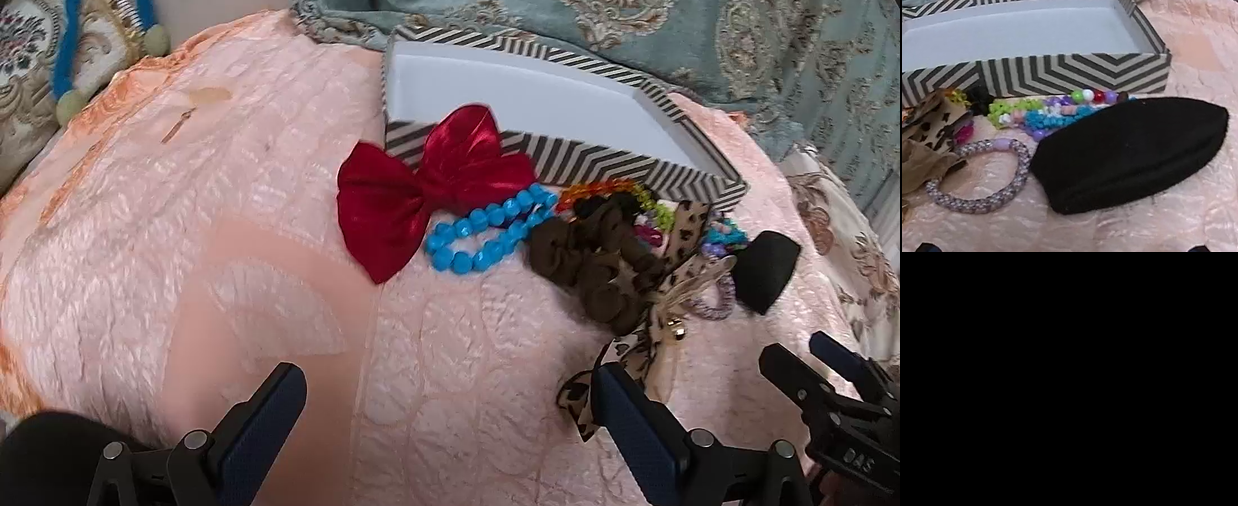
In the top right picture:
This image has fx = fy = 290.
- Do you know how wide the black pouch at (x=1132, y=155) is in metres?
- Approx. 0.052 metres
- What's the depth to the black pouch at (x=1132, y=155) in metres?
- Approx. 0.141 metres
